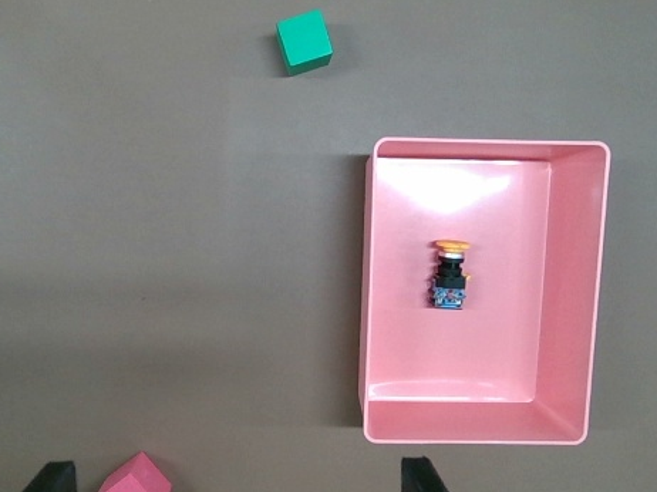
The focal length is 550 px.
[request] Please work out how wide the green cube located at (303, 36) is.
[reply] 53 millimetres
